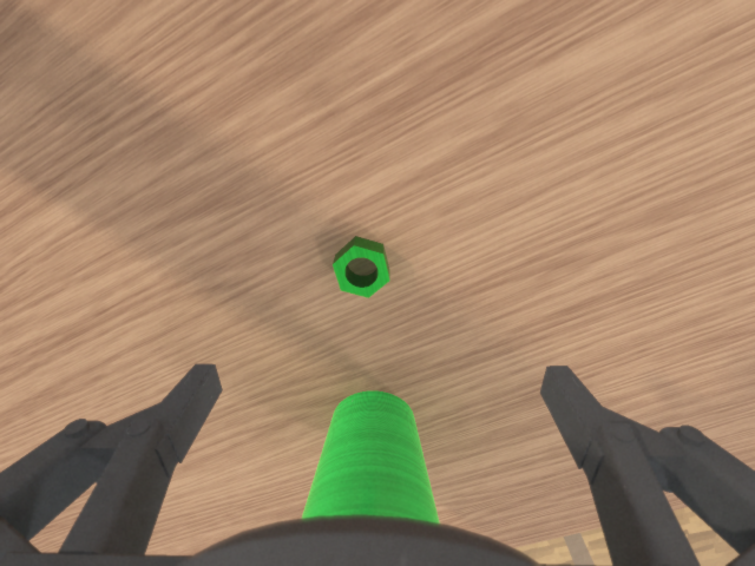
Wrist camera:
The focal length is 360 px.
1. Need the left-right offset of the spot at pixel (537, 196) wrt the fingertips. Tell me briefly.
Roughly 2.9 inches right for the spot at pixel (537, 196).
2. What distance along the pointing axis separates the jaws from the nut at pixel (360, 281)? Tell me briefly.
3.3 inches or so.
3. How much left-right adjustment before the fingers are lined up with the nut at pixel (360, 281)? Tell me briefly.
About 0.5 inches left, I think.
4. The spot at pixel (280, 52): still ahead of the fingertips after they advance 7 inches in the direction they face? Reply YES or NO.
NO
